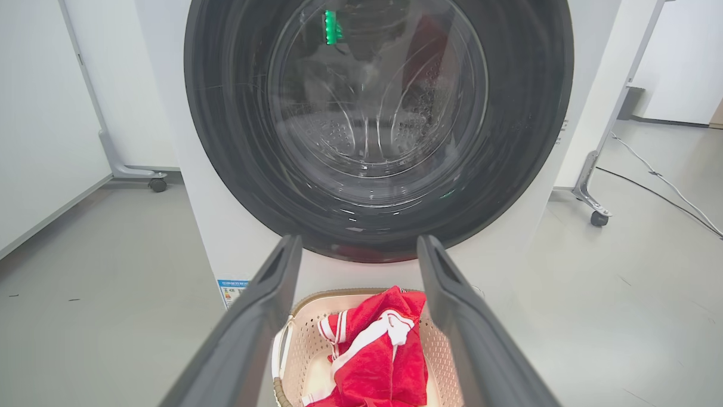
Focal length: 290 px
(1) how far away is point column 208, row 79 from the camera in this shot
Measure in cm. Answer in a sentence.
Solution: The camera sees point column 208, row 79 at a depth of 34.9 cm.
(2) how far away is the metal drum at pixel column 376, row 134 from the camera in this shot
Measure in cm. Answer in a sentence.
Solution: The camera sees the metal drum at pixel column 376, row 134 at a depth of 45.6 cm.
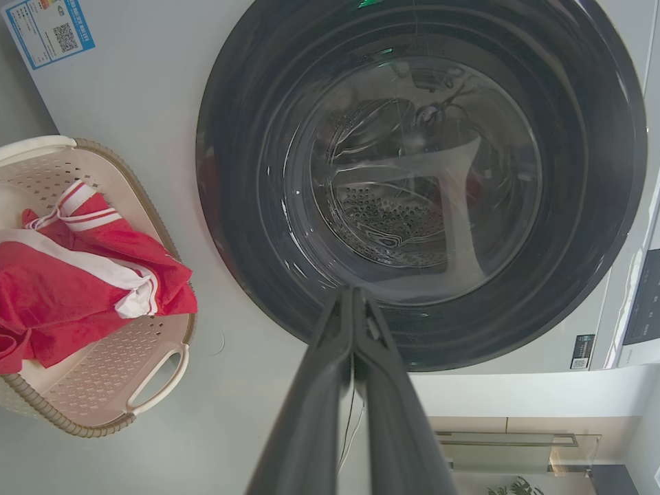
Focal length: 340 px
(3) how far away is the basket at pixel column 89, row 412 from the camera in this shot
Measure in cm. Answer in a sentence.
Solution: The camera sees the basket at pixel column 89, row 412 at a depth of 38.2 cm.
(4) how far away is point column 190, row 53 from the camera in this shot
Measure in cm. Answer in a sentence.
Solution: The camera sees point column 190, row 53 at a depth of 36.8 cm.
